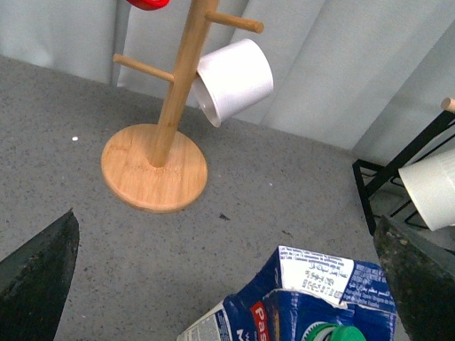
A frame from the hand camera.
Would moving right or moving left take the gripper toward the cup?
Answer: right
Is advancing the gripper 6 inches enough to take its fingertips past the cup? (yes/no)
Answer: no
